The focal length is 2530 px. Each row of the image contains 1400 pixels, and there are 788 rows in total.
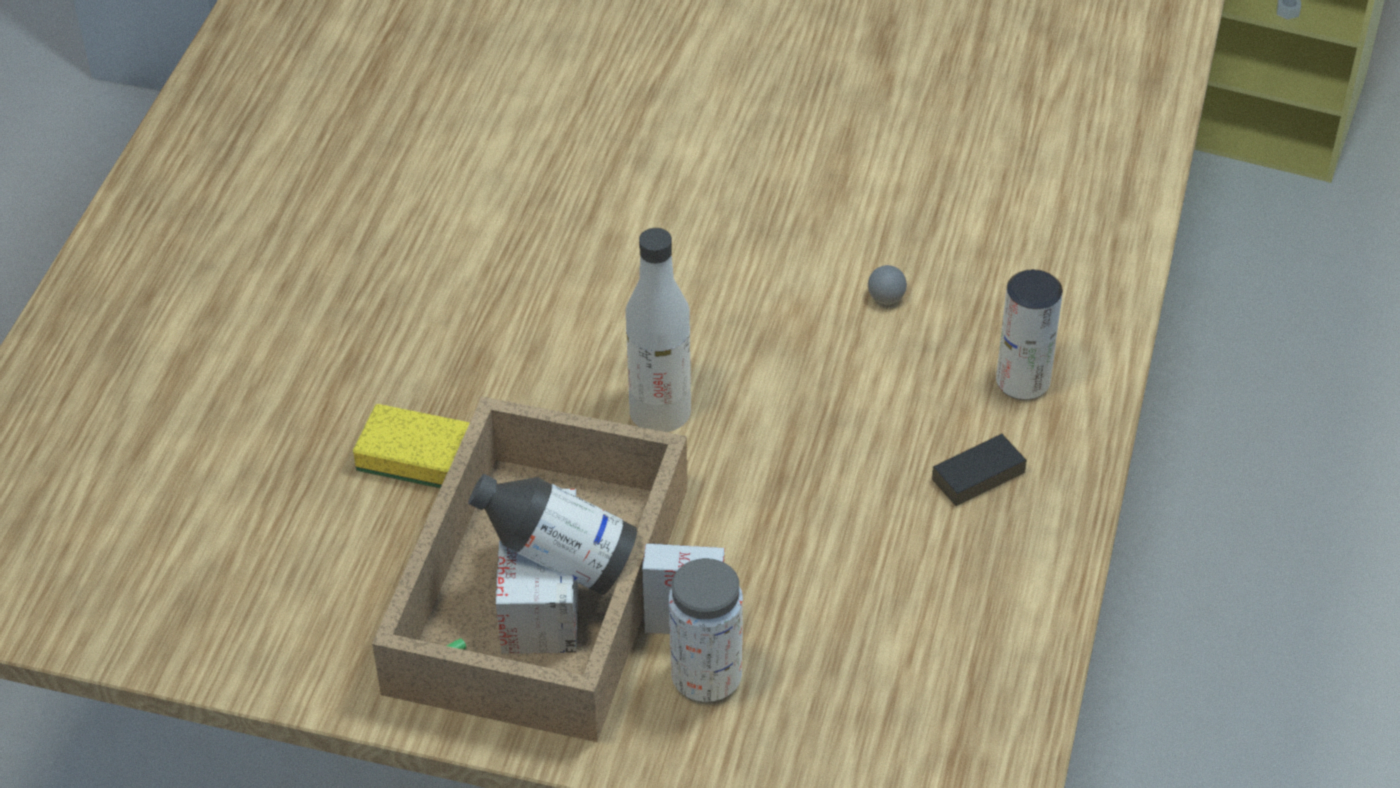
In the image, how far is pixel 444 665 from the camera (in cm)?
218.0

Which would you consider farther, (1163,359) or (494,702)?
(1163,359)

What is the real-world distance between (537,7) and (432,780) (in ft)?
3.14

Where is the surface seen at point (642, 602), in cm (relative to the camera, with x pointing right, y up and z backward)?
(-5.2, -18.8, -228.6)

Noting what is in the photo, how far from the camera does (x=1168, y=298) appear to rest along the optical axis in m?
3.68

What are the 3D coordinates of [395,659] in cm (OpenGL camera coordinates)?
(-26.4, -23.0, -219.4)

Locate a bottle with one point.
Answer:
(557, 529)

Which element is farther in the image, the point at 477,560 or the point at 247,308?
the point at 247,308

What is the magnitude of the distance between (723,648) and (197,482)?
1.861 ft

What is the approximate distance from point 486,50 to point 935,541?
33.41 inches

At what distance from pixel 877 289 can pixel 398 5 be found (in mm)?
718

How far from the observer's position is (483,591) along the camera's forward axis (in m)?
2.31

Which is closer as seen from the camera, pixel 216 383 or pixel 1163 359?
pixel 216 383

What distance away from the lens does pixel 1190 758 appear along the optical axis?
313.8 centimetres

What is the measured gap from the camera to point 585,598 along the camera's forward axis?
90.89 inches

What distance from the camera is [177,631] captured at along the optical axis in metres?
2.29

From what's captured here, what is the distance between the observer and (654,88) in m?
2.79

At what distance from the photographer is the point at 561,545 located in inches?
87.07
